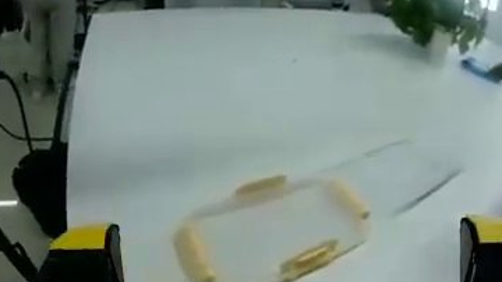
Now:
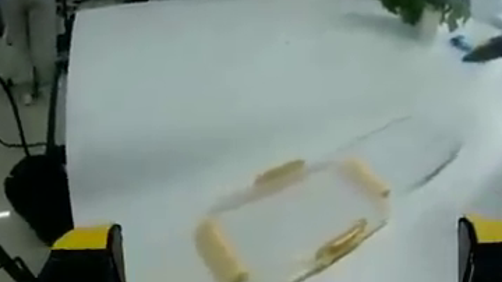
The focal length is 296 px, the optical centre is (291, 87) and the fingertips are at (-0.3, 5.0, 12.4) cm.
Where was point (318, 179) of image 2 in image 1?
[300, 195]
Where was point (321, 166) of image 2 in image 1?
[306, 184]
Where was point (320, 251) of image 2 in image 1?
[285, 265]
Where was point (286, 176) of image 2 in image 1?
[267, 190]
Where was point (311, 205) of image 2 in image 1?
[288, 220]
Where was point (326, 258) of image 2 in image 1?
[293, 273]
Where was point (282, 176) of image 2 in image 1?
[263, 190]
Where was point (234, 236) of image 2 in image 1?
[210, 242]
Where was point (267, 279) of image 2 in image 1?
out of view
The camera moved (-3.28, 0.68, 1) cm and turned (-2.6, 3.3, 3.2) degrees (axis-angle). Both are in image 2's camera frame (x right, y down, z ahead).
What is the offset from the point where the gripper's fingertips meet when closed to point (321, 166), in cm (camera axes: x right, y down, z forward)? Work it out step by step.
Match in image 1: (306, 184)
Lens distortion: small
Corrected for the turn = (306, 184) rotated by (2.6, -3.3, -3.2) degrees = (294, 169)
Disparity in x = 294 - 321 = -27 px
Pixels from centre = 294 - 291 = 3 px
Depth = (focal length * move right - pixels from centre * move ahead) / disparity = (296 * (-3.28) - 3 * 1) / (-27) = (-970.88 - 3) / (-27) = -973.88 / (-27) = 36.1 cm
Right of the camera: about 3.7 cm
Down from the camera: about 9.9 cm
Offset = (right, down, depth) - fingertips = (3.7, 9.9, 36.1) - (-0.3, 5.0, 12.4) = (4.0, 4.9, 23.7) cm
Would closing now pinch that exact spot? no
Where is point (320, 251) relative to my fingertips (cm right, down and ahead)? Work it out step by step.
Match in image 1: (285, 265)
Lens distortion: too large to triangulate
Estimated depth: about 22.2 cm
Right of the camera: about 2.4 cm
Down from the camera: about 13.9 cm
Offset = (right, down, depth) - fingertips = (2.4, 13.9, 22.2) - (-0.3, 5.0, 12.4) = (2.7, 8.9, 9.8) cm
Would closing now pinch that exact spot? no
